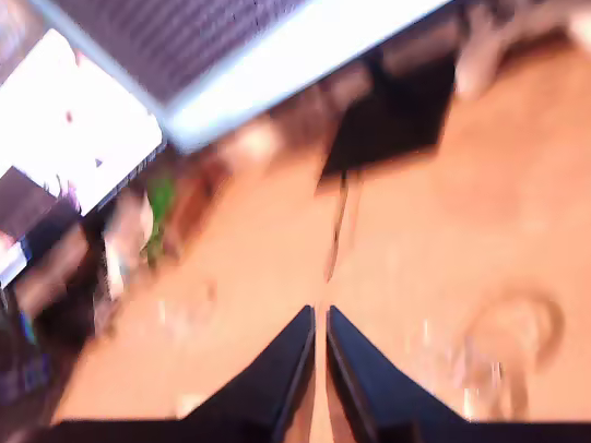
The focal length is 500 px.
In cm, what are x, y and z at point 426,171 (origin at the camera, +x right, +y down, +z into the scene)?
(13.2, -5.0, 49.7)

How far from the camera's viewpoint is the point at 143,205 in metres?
0.877

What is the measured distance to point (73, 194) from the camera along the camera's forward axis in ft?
2.845

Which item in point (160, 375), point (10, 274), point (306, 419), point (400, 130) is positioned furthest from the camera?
point (10, 274)

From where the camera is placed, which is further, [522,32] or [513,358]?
[522,32]

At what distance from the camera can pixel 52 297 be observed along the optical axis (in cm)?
91.3

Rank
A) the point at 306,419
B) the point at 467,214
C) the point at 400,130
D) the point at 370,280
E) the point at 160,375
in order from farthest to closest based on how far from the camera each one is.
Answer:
the point at 160,375, the point at 400,130, the point at 370,280, the point at 467,214, the point at 306,419

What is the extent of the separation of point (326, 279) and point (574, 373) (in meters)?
0.261

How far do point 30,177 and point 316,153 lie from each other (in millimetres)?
481

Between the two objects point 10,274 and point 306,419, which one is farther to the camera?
point 10,274

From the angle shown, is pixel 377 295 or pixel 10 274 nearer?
pixel 377 295

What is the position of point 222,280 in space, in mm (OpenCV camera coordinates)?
(-99, 81, 679)

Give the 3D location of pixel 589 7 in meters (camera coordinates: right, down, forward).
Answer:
(0.245, -0.179, 0.405)

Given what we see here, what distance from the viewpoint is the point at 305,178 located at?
68.7 centimetres

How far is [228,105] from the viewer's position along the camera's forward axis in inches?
24.93

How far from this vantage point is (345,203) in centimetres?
57.1

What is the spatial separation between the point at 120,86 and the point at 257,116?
22.7 centimetres

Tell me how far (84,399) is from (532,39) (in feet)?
2.543

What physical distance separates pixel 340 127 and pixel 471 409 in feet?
1.493

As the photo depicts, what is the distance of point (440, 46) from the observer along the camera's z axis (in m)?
0.621

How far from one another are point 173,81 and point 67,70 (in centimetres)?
18.0

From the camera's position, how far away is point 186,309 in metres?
0.707

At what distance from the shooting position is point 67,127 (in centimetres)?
78.0
